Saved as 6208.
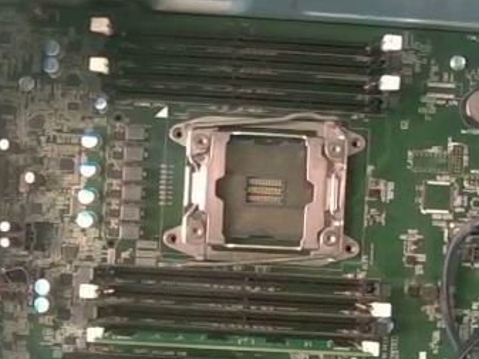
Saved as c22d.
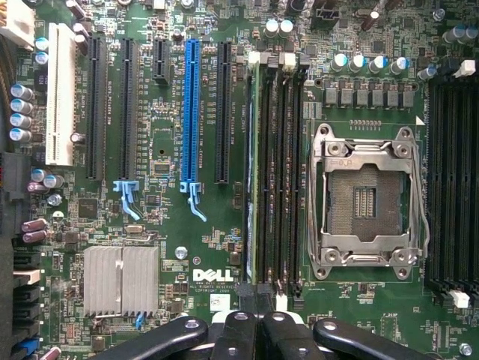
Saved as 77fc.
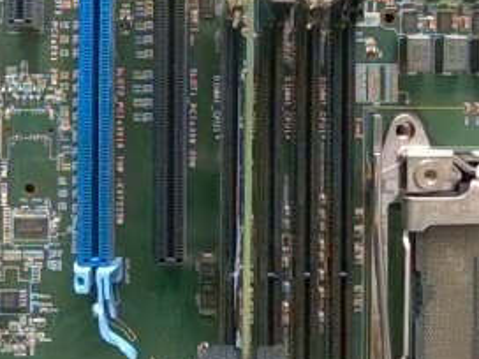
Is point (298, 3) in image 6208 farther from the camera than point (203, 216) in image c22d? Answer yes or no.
Yes.

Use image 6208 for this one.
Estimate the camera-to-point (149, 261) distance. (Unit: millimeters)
294mm.

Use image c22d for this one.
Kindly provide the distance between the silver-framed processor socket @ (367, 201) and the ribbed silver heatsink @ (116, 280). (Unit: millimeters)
170mm.

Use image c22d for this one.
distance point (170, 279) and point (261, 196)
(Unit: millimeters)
80mm.

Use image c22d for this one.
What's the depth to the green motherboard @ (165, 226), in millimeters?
193mm.

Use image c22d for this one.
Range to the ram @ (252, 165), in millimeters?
189mm.

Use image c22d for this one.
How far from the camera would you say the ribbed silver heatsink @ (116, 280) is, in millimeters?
184mm.

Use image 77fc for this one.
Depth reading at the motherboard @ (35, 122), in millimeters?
193mm.

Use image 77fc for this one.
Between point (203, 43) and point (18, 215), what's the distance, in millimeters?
72mm.

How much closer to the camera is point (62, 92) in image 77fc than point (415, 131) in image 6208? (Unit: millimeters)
107mm.

